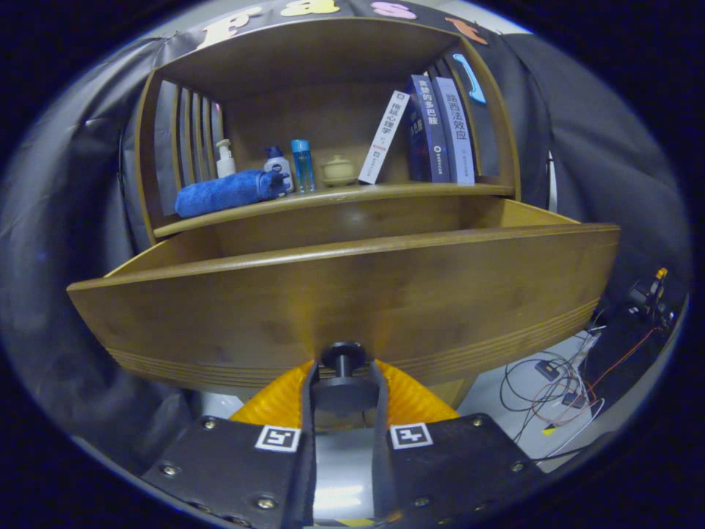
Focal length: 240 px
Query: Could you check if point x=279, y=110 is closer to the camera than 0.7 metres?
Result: yes
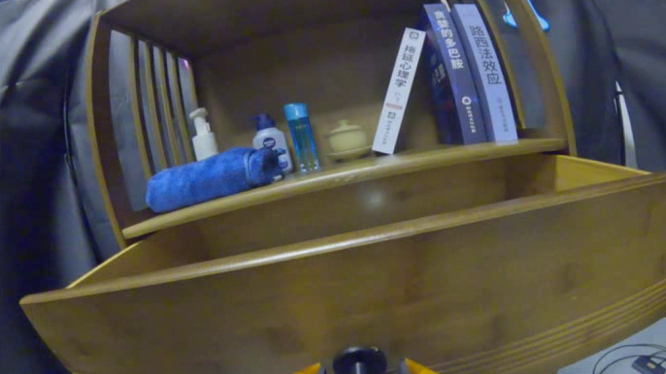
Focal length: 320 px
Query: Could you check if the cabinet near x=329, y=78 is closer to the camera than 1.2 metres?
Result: yes
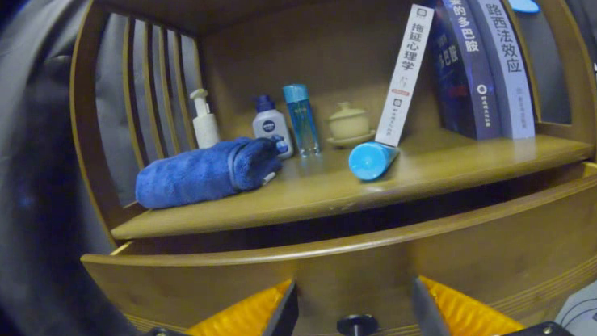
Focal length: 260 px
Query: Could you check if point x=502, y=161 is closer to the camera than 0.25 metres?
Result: yes
